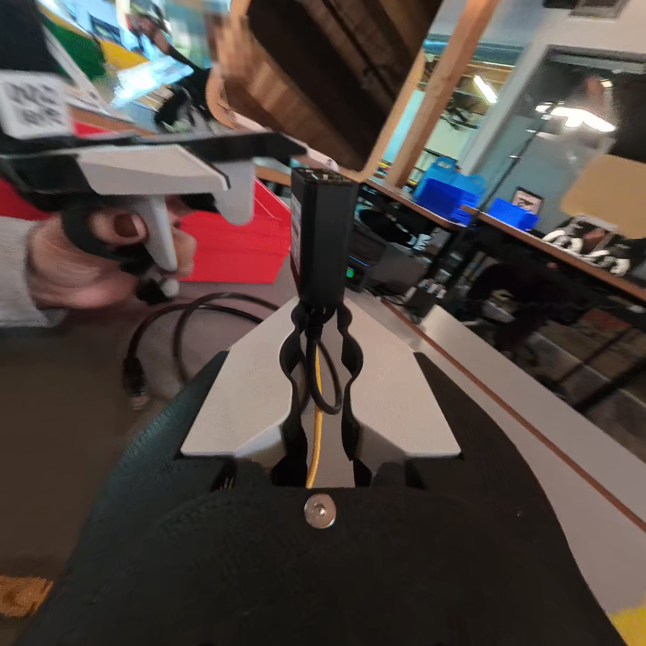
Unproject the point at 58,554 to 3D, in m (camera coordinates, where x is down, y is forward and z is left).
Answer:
(0.111, 0.130, 0.127)

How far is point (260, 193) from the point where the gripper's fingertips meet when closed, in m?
0.351

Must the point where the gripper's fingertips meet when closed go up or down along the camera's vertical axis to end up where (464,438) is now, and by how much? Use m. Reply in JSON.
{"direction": "down", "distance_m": 0.042}

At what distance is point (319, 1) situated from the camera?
0.433 metres

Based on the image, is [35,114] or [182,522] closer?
[182,522]

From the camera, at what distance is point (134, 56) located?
3.824ft

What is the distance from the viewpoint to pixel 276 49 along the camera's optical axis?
45.3 cm

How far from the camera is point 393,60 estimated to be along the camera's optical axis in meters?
0.434

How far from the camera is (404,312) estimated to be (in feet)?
1.675

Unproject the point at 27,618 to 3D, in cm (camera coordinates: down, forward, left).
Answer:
(12.4, 11.3, 12.4)

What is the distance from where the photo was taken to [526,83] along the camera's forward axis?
9.672ft

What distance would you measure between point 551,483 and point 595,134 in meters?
1.670

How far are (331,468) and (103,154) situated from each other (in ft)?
0.767

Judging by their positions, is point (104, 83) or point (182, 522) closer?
point (182, 522)

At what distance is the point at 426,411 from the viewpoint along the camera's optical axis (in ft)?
0.241

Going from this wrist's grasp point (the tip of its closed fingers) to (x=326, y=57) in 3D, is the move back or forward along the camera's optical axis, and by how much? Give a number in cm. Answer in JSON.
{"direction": "forward", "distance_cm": 29.3}

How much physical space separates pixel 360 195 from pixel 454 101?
2865 millimetres

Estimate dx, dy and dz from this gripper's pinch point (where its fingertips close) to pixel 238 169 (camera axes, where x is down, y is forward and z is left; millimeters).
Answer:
(-92, 31, 58)

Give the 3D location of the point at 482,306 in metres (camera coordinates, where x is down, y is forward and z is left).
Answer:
(-0.124, 2.012, -1.185)

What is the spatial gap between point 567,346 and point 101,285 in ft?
13.151

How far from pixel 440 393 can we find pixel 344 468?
17.2 centimetres

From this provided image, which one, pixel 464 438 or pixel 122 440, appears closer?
pixel 464 438

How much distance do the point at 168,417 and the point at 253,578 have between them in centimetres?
4.6

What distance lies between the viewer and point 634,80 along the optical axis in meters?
2.474

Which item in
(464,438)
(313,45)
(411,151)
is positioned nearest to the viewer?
(464,438)

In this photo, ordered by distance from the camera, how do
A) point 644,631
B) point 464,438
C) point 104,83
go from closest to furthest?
point 464,438 → point 644,631 → point 104,83

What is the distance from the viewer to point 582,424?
0.426m
